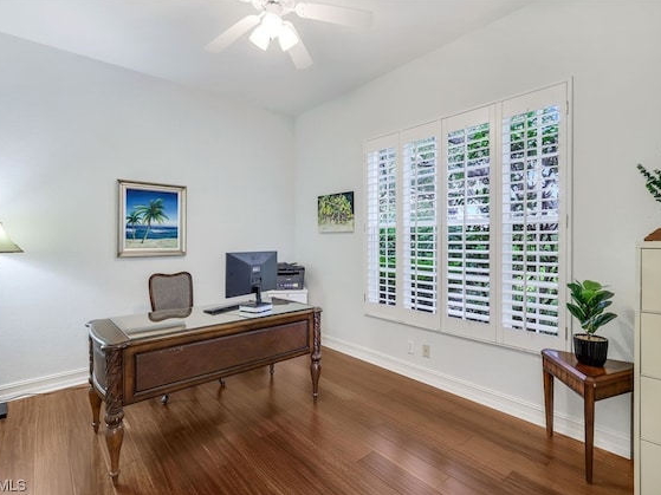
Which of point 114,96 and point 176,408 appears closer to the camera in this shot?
point 176,408

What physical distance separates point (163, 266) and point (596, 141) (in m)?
3.83

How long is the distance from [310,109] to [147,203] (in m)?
2.33

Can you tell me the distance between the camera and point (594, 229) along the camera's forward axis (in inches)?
89.2

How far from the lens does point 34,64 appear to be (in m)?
2.87

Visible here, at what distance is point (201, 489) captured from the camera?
182 cm

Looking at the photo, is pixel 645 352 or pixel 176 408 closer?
pixel 645 352

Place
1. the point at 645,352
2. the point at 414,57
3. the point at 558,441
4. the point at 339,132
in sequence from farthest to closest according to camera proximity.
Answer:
the point at 339,132 > the point at 414,57 > the point at 558,441 > the point at 645,352

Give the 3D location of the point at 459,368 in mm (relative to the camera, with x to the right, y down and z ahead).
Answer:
(1099, 1031, 2945)

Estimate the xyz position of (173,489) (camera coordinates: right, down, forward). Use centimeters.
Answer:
(-85, 130, 181)

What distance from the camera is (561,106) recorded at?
2.37 m

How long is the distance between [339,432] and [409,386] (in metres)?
0.98

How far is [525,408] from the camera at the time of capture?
255 centimetres

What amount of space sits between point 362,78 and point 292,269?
2272mm

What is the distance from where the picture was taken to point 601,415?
2239mm

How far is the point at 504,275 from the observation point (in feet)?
8.61

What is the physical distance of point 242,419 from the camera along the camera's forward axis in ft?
8.22

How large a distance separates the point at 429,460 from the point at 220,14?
3390mm

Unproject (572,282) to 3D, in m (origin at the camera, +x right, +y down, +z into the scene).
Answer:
(1.59, 0.23, 2.28)

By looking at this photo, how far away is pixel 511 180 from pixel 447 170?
0.55 meters

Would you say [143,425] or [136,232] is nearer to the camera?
[143,425]

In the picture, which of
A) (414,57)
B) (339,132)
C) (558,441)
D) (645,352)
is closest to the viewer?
(645,352)

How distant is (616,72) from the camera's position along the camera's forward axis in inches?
85.6
